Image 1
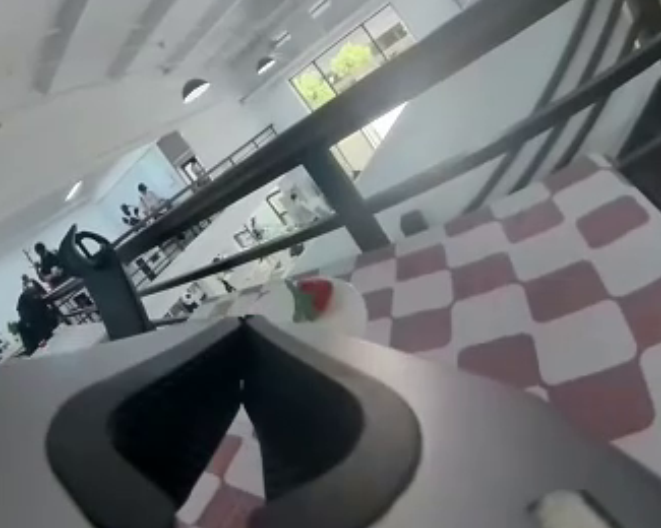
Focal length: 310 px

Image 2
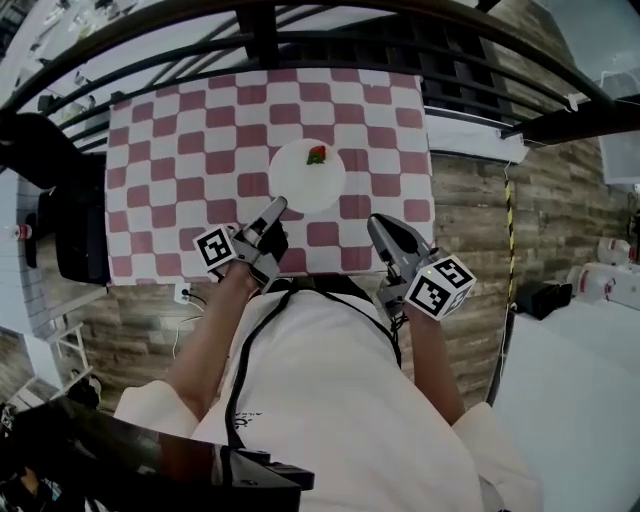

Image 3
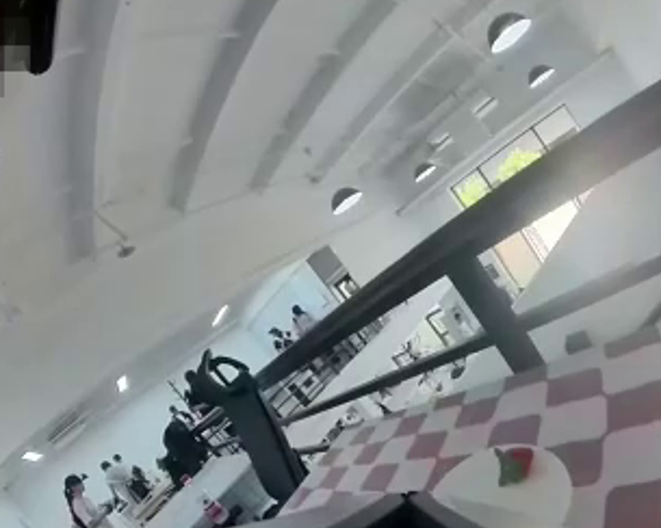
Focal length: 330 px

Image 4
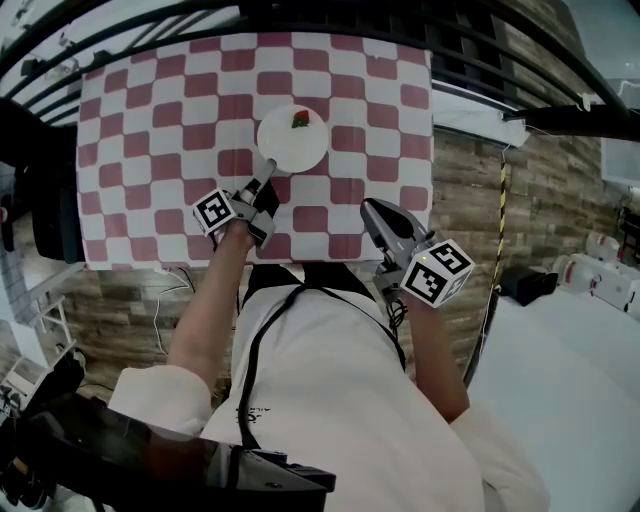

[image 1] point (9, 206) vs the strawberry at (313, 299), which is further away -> point (9, 206)
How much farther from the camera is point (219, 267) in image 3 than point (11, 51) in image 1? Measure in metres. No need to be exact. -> 3.5
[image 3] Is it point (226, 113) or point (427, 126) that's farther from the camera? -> point (427, 126)
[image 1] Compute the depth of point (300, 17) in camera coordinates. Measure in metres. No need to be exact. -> 5.4
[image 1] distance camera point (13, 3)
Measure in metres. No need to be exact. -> 1.4
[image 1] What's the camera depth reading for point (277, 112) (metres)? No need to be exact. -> 6.4
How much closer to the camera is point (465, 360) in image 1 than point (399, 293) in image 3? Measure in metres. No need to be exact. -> 0.3
